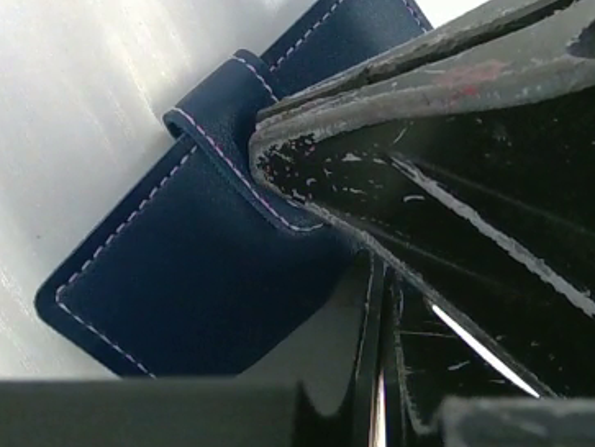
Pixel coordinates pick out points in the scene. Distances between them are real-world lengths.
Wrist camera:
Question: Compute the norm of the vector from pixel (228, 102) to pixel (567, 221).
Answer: A straight line from pixel (228, 102) to pixel (567, 221) would be 7.2 cm long.

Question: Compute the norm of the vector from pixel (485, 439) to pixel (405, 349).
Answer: A straight line from pixel (485, 439) to pixel (405, 349) would be 5.8 cm long.

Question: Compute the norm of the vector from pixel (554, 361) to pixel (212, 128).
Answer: A straight line from pixel (554, 361) to pixel (212, 128) would be 8.0 cm long.

